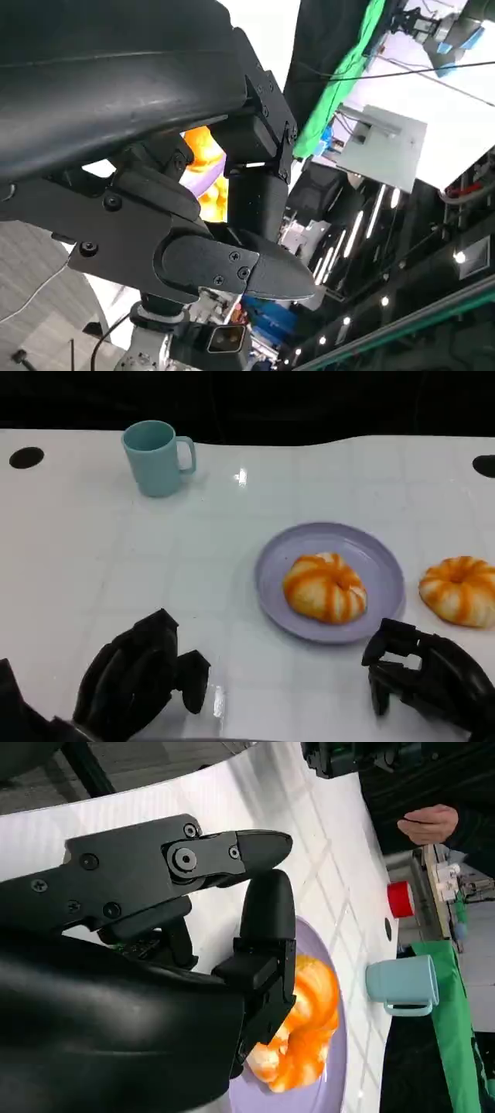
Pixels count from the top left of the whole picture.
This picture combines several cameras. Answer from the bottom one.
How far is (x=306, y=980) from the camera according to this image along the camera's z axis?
0.275m

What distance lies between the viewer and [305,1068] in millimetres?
286

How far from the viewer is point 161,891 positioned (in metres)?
0.088

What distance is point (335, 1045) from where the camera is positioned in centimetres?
38.3

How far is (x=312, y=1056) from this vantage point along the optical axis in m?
0.291

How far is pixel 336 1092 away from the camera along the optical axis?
0.353 meters

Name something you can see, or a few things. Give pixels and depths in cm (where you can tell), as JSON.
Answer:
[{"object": "plated bread", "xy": [305, 1041], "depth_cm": 28.9}, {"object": "mug", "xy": [401, 982]}]

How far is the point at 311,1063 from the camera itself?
0.291 m

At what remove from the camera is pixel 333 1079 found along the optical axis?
0.362 meters
